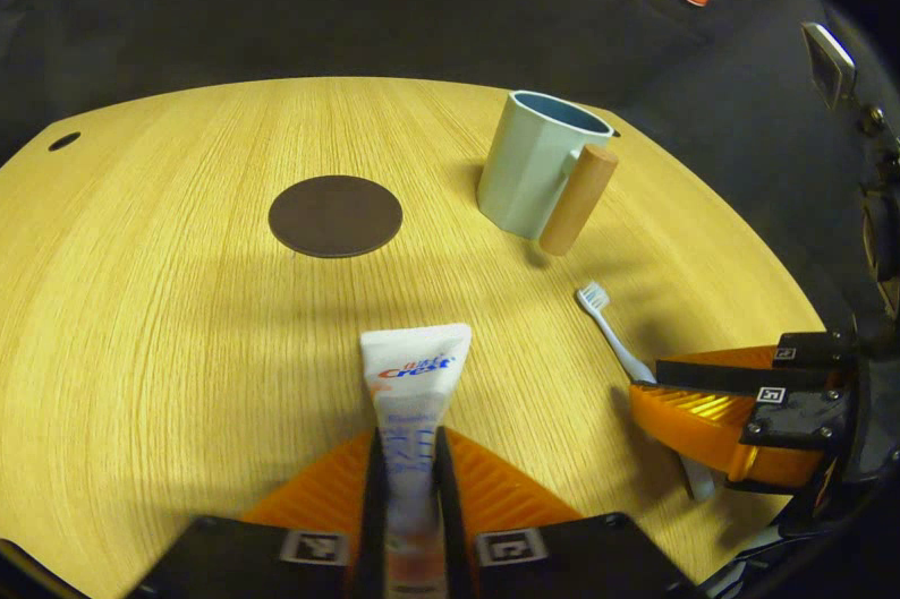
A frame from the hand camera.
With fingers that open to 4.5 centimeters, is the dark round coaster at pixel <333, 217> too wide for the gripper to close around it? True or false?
True

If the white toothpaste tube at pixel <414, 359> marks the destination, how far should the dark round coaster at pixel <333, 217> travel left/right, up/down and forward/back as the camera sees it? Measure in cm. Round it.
Right: 6 centimeters, then down: 9 centimeters, then back: 8 centimeters

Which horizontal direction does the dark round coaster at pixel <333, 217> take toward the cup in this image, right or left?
Right

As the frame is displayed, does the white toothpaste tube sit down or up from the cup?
Down

